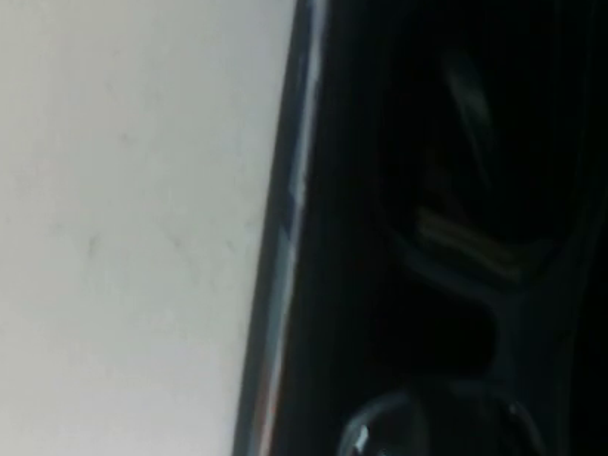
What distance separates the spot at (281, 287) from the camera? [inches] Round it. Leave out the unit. 7
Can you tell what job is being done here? No clear task can be made out, as the view only shows a pale surface beside a dark area with some dim objects.
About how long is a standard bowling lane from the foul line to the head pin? A standard bowling lane is about 18.3 metres (60 feet) from the foul line to the head pin.
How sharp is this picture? Quite blurry
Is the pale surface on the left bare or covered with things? Bare, with faint marks
